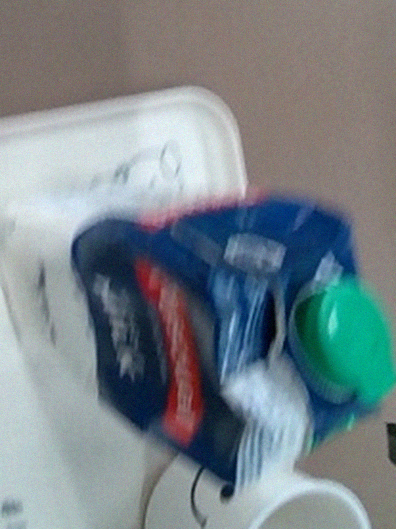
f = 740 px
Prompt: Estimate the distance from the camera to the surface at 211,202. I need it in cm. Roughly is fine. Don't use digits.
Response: twenty-seven centimetres

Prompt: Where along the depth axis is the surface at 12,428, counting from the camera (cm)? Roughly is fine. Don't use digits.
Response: thirty-nine centimetres

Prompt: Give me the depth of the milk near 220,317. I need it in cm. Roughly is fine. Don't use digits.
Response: twenty-one centimetres

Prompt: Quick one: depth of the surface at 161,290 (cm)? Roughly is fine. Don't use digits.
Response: twenty-three centimetres

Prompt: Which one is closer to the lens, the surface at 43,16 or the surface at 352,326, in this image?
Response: the surface at 352,326

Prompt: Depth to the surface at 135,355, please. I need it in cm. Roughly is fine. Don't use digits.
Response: twenty-six centimetres

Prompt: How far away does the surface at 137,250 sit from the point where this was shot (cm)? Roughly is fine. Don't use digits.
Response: twenty-four centimetres

